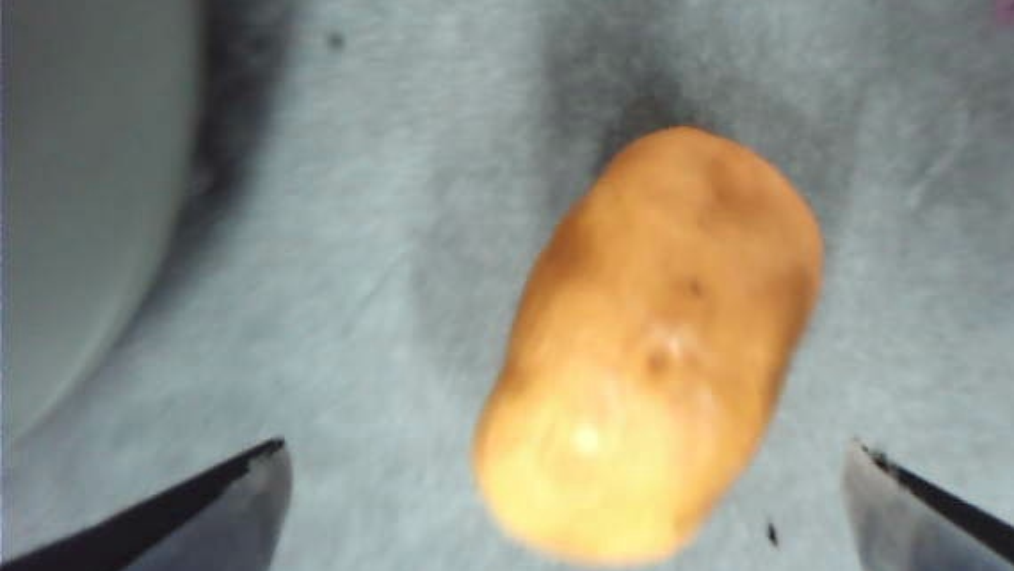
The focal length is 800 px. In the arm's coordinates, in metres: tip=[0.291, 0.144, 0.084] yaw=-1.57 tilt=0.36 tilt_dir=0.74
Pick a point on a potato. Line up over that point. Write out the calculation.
Potato: at (651, 351)
Spot straight below the gripper: (604, 435)
Offset right in the picture ≈ 0.008 m
Offset up in the picture ≈ 0.016 m
Picture right, in the arm's axes = (cos(yaw), sin(yaw)) = (cos(-1.57), sin(-1.57)) = (0.001, -1.000)
Picture up, in the arm's axes = (-sin(yaw), cos(yaw)) = (1.000, 0.001)
Move = offset right · picture right + offset up · picture up = 0.008 · (0.001, -1.000) + 0.016 · (1.000, 0.001) = (0.016, -0.008) m
New position = tip + move = (0.291, 0.144) + (0.016, -0.008) = (0.307, 0.136) m
Length of the move = √(0.016² + (-0.008)²) = 0.018 m
Already lined up (within 0.02 m)? 0.018 < 0.02, so yes
